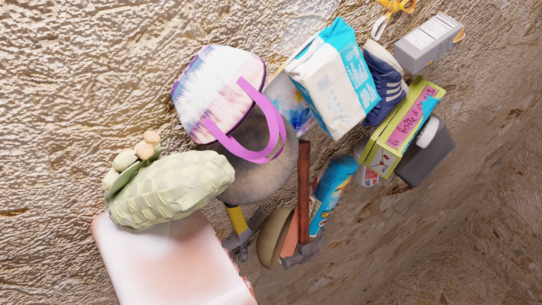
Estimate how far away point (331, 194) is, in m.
0.92
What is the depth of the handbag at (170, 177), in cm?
50.9
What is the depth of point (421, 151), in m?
1.09
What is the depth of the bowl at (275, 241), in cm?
91.7
